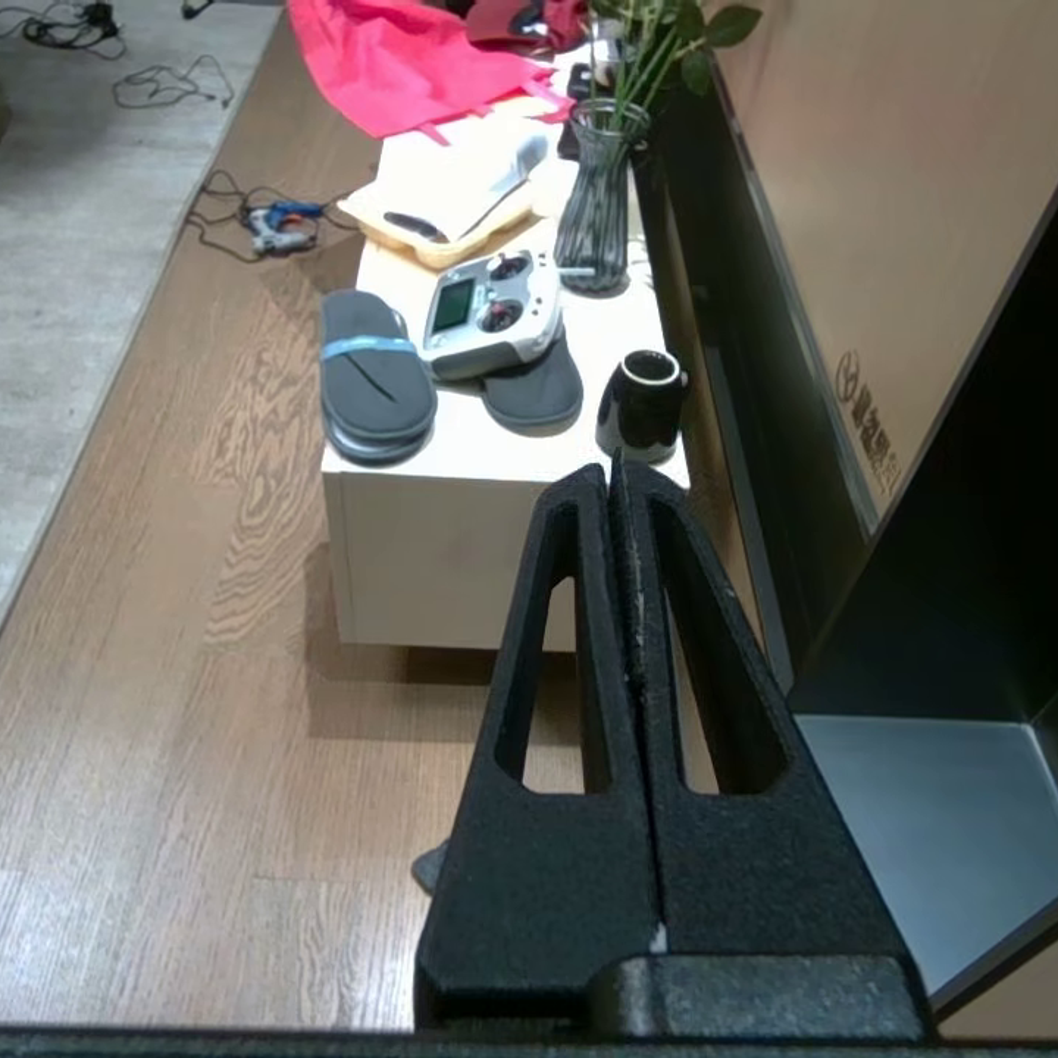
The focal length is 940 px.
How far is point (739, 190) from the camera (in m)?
1.041
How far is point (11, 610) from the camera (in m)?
1.256
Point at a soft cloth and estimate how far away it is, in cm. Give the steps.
Location: (403, 75)
Opposite edges: (309, 69), (541, 69)
Apparent size = 541 - 309 = 232 px
True size ≈ 39.3 cm
Depth = focal length * true size / apparent size = 940 * 39.3 / 232 = 159.2 cm
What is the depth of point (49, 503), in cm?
138.7
